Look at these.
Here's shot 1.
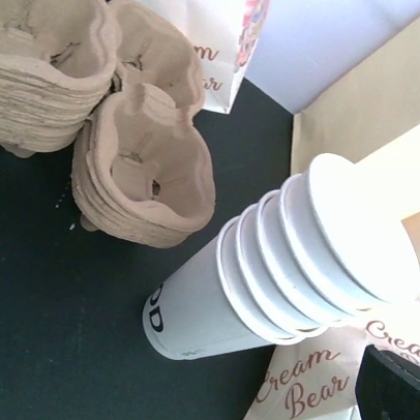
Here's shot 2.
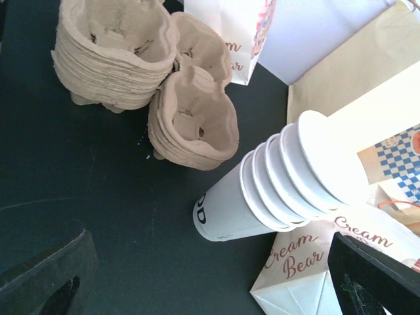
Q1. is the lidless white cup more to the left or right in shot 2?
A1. right

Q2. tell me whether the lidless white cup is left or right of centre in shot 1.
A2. right

